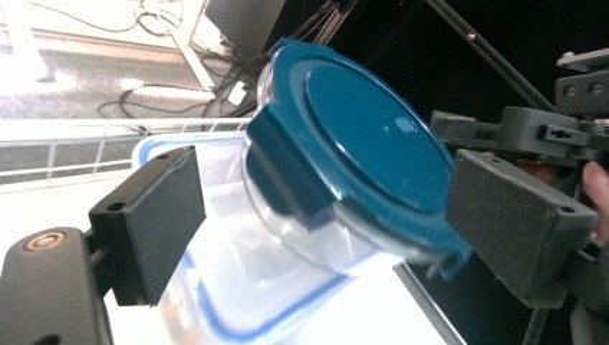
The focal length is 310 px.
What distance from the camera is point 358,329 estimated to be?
0.510 metres

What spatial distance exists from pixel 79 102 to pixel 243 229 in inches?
58.32

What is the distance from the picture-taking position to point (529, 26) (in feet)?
3.316

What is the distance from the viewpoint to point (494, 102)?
1.107 metres

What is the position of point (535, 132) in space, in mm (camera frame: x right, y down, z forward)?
(140, -24, 188)

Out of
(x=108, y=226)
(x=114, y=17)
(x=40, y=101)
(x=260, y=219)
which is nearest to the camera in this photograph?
(x=108, y=226)

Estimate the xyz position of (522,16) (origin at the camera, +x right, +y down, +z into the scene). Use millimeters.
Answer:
(717, -515, 1019)

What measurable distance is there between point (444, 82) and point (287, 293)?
4.123 feet

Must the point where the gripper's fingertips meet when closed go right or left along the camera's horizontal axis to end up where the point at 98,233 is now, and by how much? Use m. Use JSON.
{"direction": "left", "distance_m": 0.055}

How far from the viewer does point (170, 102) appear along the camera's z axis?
1.593m

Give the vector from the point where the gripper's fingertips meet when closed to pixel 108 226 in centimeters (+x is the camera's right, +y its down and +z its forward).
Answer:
(-5.2, 0.4, -4.6)

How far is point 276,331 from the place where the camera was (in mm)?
148

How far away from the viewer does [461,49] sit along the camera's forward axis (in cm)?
115.0

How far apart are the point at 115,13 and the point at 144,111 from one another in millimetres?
772

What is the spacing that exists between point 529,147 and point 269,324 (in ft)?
0.601

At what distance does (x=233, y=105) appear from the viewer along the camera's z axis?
1.760 m

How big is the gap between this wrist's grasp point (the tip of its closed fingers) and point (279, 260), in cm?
7.6

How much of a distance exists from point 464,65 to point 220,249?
4.128 feet

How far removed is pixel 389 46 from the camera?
1.338 m

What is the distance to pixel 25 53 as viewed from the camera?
4.244ft

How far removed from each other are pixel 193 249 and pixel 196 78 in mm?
1901

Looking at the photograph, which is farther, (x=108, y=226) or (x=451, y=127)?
(x=451, y=127)

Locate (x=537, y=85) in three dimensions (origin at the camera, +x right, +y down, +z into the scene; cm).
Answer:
(77.2, -28.9, 102.3)

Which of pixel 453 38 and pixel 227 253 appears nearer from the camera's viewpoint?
pixel 227 253

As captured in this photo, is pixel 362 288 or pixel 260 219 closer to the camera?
pixel 260 219

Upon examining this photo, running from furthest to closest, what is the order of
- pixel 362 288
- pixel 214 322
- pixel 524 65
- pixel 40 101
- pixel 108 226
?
pixel 40 101, pixel 524 65, pixel 362 288, pixel 214 322, pixel 108 226

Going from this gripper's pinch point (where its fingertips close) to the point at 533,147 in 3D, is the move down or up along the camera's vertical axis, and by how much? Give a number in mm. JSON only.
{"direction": "up", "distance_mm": 23}
